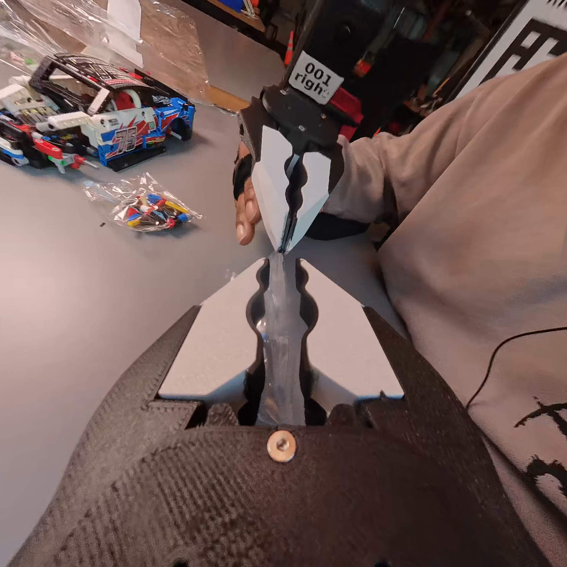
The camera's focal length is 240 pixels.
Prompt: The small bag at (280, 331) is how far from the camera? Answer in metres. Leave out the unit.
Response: 0.231

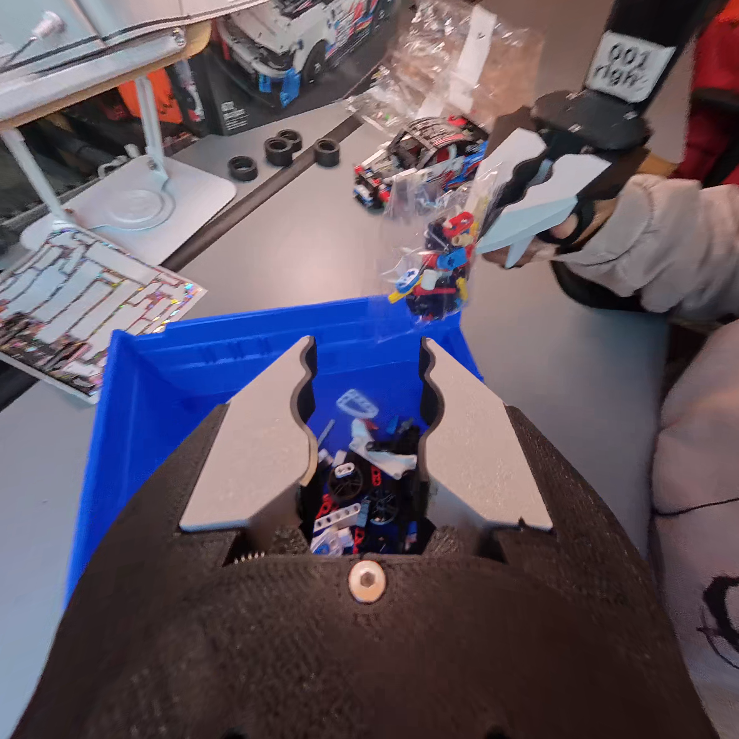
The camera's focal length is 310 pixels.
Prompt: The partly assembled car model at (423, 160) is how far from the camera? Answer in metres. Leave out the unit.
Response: 0.441

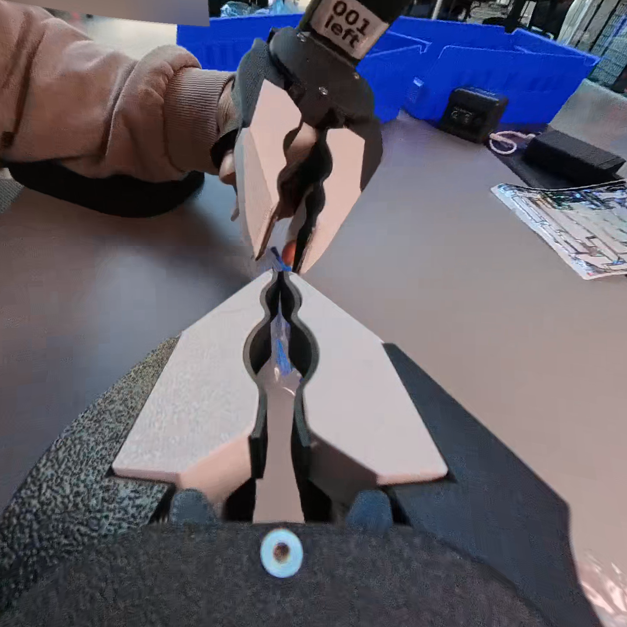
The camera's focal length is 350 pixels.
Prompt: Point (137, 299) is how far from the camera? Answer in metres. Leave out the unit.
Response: 0.250

